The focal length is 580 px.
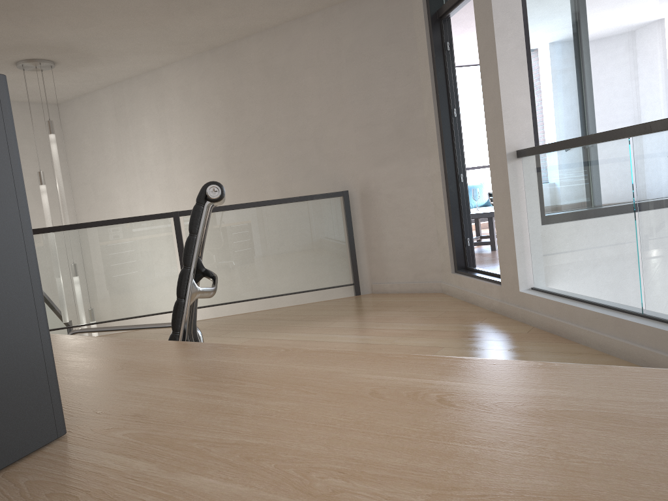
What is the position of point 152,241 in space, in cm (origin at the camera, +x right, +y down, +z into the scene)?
(-162, -8, 515)

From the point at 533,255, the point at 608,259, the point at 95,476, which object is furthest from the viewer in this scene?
the point at 533,255

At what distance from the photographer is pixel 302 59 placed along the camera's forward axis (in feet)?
18.4

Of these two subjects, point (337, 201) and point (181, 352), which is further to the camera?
point (337, 201)

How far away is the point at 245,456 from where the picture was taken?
0.44 m

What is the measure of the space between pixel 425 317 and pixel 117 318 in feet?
9.03

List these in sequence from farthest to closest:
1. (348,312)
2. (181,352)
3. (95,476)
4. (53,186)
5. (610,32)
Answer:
(53,186) → (348,312) → (610,32) → (181,352) → (95,476)

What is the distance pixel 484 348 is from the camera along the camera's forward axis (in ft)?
10.7

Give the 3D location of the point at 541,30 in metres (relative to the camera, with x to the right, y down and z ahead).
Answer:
(1.38, -1.45, 3.83)

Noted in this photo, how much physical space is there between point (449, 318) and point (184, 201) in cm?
391

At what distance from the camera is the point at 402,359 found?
25.3 inches

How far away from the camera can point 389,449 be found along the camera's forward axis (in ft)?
1.38

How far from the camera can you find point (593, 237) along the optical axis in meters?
3.05

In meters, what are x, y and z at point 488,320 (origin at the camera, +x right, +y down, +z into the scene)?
(1.04, 0.47, 3.89)

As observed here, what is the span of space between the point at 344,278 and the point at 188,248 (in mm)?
4504

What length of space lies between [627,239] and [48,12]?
4542 millimetres

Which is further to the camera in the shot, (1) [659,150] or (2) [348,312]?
(2) [348,312]

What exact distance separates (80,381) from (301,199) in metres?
4.68

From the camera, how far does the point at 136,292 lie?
5.15 metres

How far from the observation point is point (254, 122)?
6.05 meters

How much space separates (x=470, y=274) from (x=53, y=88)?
5.59 m

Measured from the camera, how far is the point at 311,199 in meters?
5.37

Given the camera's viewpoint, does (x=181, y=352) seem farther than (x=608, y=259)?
No
